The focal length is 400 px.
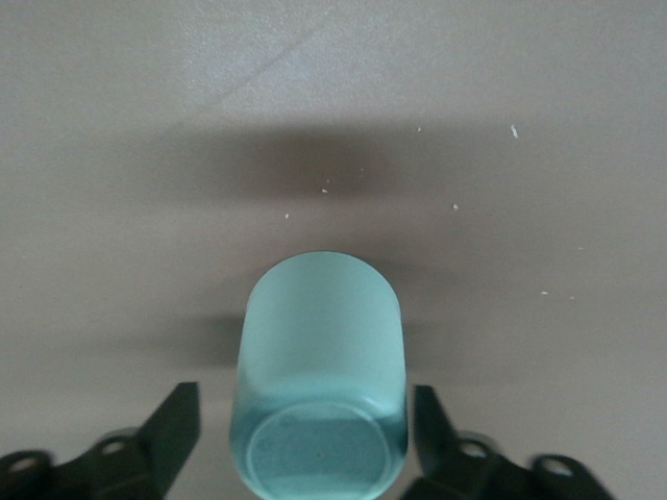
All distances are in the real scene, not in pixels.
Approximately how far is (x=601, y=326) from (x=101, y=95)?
0.256 metres

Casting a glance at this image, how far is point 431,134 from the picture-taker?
170 millimetres

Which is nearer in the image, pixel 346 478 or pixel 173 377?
pixel 346 478

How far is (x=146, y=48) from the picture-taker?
157 millimetres

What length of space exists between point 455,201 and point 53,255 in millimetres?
186

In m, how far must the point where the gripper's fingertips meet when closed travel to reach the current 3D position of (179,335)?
0.079

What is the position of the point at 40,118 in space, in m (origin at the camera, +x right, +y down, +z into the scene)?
(-0.122, -0.055, 0.165)

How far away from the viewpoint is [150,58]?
158 mm

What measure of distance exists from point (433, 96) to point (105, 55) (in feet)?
0.431

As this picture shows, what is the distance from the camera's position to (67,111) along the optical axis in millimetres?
164

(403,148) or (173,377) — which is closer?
(403,148)

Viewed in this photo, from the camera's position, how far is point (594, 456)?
0.235m

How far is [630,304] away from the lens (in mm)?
200

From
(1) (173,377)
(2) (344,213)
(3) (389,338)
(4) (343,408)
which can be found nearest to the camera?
(4) (343,408)

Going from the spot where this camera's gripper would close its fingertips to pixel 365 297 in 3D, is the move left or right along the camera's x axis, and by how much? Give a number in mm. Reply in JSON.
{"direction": "right", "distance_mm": 23}

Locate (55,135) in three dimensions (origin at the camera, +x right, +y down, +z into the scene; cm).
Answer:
(-11.7, -4.9, 16.7)

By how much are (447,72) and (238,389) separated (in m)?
0.145

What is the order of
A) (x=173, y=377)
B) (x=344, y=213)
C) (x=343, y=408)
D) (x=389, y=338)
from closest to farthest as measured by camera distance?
(x=343, y=408)
(x=389, y=338)
(x=344, y=213)
(x=173, y=377)

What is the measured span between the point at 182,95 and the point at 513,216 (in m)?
0.152

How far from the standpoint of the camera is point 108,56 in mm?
157

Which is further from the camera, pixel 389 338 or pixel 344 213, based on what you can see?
pixel 344 213

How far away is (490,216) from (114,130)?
0.167 meters

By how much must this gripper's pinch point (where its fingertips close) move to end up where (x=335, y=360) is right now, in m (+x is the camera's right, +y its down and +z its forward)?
(0.010, -0.026, -0.038)

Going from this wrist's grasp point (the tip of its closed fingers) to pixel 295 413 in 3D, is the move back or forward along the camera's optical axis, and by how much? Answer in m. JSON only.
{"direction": "back", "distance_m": 0.048}

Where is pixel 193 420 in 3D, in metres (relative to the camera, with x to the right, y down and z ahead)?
(-0.052, 0.062, 0.147)

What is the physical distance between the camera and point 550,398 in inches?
8.64

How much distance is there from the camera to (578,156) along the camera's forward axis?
0.174 metres
